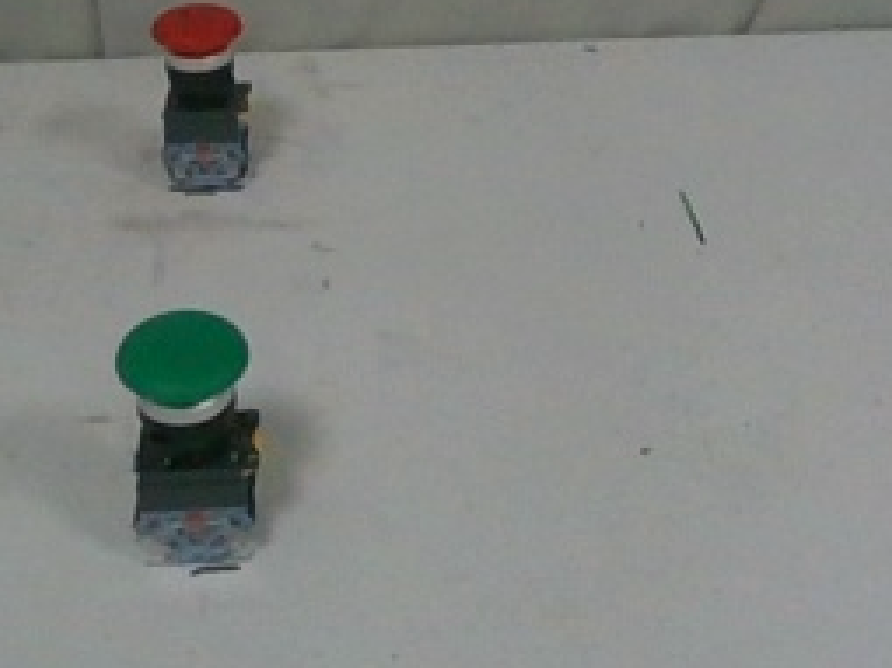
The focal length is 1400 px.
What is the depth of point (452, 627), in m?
0.408
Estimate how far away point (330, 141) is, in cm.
64.6
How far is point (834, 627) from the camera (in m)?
0.405
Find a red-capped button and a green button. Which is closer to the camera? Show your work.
Red-capped button: pixel (194, 33), depth ≈ 58.3 cm
Green button: pixel (180, 358), depth ≈ 40.1 cm
Comparison: 40.1 < 58.3
Closer: green button
